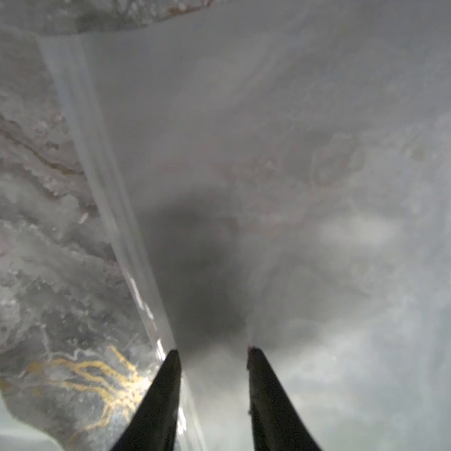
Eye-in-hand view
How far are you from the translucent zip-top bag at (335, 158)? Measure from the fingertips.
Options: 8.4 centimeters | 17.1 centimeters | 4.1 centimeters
8.4 centimeters

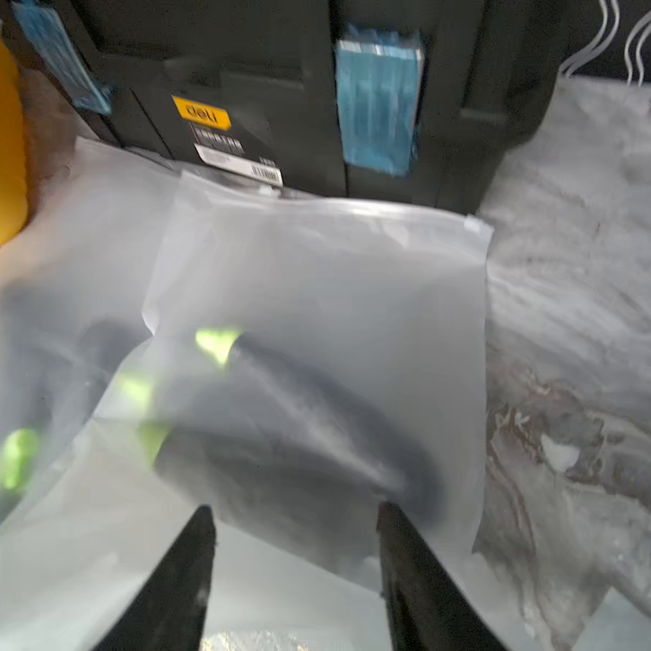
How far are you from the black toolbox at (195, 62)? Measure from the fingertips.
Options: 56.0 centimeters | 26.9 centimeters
26.9 centimeters

